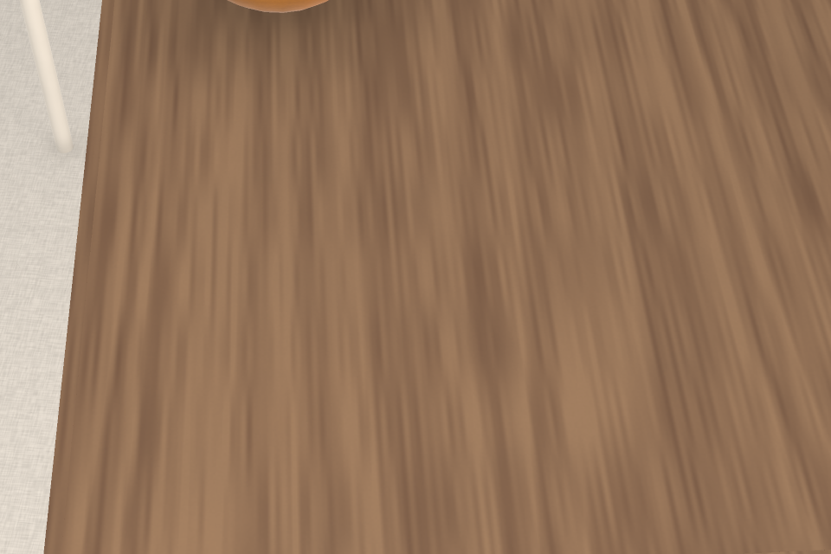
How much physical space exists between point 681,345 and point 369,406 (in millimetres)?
85

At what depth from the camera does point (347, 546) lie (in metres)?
0.324

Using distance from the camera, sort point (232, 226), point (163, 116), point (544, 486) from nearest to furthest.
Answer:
point (544, 486) → point (232, 226) → point (163, 116)

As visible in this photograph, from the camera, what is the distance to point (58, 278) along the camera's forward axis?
6.922 ft

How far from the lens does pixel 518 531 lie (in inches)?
12.91

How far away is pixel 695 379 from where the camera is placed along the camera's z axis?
35.7cm

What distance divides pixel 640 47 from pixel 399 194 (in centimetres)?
10.0

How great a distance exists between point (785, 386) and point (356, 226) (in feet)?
0.407

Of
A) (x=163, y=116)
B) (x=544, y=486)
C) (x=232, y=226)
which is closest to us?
(x=544, y=486)

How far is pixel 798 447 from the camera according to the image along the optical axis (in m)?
0.345

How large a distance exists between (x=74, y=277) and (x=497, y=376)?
0.117m

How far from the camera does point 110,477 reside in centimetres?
33.3

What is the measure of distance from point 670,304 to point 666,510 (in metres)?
0.063

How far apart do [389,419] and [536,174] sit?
0.310 feet

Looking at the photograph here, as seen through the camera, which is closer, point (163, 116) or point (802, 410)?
point (802, 410)

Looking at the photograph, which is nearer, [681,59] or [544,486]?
[544,486]

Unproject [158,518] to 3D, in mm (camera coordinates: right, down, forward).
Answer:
(-61, 58, 327)

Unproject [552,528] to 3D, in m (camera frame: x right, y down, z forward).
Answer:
(0.033, 0.060, 0.329)

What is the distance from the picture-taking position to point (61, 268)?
6.960ft

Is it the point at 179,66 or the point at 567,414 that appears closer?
the point at 567,414

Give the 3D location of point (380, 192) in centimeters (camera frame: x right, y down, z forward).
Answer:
(-1.0, -2.4, 39.3)

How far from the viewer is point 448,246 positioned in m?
0.381

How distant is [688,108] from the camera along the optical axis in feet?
1.372
